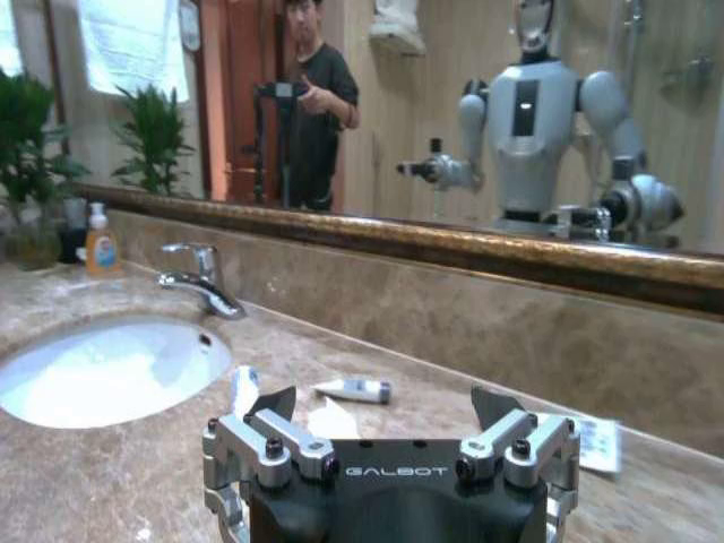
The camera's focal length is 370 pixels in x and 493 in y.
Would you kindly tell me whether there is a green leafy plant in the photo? Yes, there is a green leafy plant on the left.
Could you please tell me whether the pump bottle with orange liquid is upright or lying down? The pump bottle is standing upright.
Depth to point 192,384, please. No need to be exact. 60 centimetres
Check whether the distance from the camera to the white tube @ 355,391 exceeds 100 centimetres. No
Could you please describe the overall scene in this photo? A robot gripper is held over a brown marble-look bathroom counter with a white sink, a chrome faucet, a soap bottle, a plant and a few small items. A large mirror behind the counter reflects a humanoid robot and a person in dark clothing.
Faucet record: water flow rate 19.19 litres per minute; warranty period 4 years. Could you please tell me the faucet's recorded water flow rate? 19.19 litres per minute
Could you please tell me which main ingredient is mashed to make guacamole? Avocado
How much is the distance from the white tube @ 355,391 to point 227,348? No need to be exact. 29 centimetres
